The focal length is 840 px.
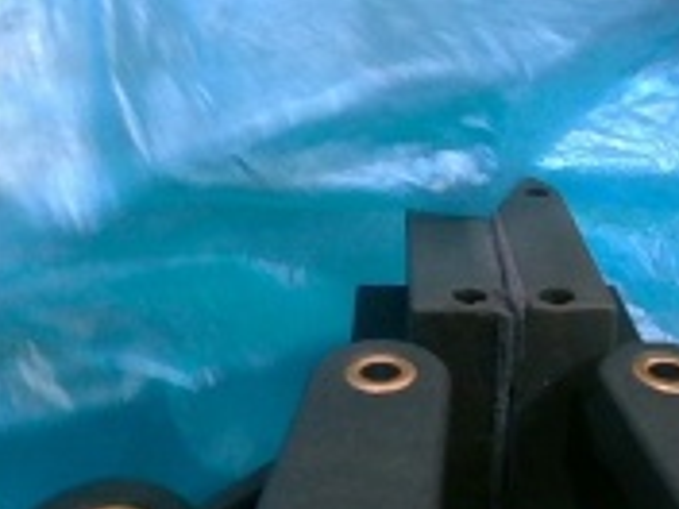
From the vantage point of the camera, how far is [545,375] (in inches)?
3.16

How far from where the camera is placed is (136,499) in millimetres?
63

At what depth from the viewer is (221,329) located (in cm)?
12.5

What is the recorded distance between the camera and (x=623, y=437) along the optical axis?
0.222 feet

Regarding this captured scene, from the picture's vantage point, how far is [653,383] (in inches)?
2.81

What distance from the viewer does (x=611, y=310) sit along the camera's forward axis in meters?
0.08

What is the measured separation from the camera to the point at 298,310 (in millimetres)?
123

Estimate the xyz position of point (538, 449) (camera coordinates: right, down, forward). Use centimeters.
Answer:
(2.0, 1.9, 8.2)

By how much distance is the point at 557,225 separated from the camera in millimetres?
95

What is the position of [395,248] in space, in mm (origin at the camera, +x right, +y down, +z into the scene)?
(8, -1, 120)
